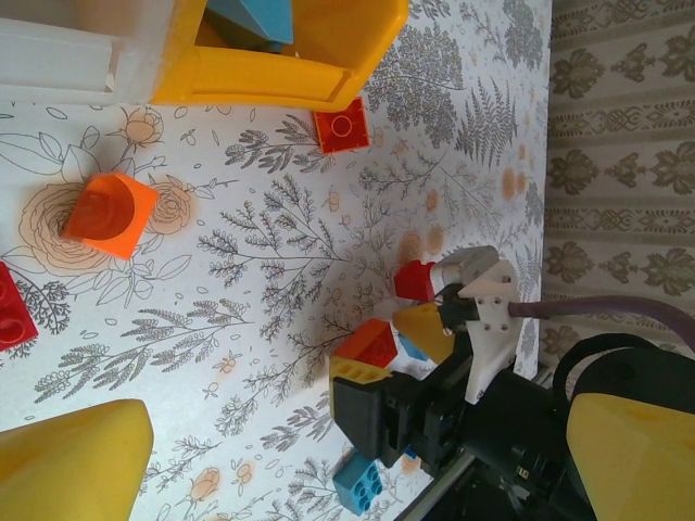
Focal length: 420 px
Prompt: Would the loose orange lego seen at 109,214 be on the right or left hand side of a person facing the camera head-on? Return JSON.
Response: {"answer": "right"}

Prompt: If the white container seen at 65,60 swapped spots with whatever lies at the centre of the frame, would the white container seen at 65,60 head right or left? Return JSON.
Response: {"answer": "right"}

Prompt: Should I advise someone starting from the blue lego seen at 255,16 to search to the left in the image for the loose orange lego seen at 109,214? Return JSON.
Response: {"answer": "yes"}

